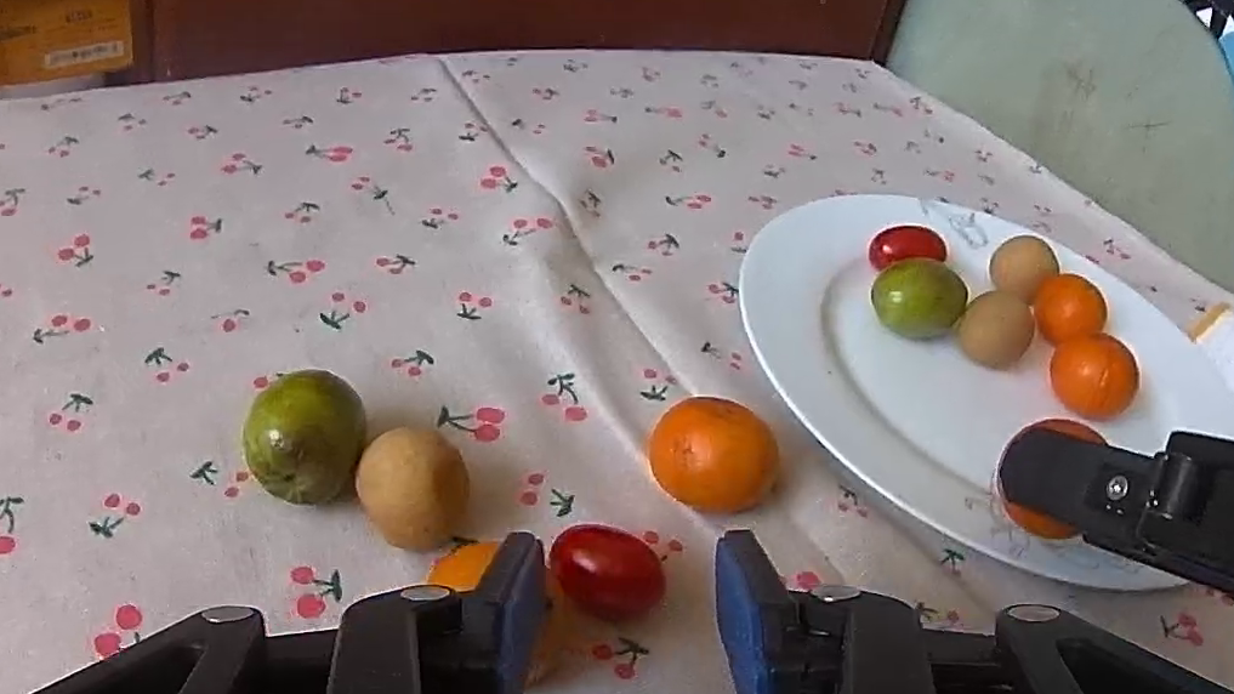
Q1. How far does the cherry tomato located at (609, 573) sit from the small orange fruit located at (710, 453)? Tell me briefly.
A1. About 4.1 centimetres, straight-line.

Q2. Tell me if the cherry tomato located at (609, 573) is wider than 6.3 centimetres. Write 1 for yes and 0 for no.
A2. 0

Q3. In this image, is the small orange fruit located at (710, 453) narrower than 6 centimetres? Write 1 for yes and 0 for no.
A3. 1

Q4. which is deeper the plate or the small orange fruit located at (710, 453)
Tell me briefly.
A4. the plate

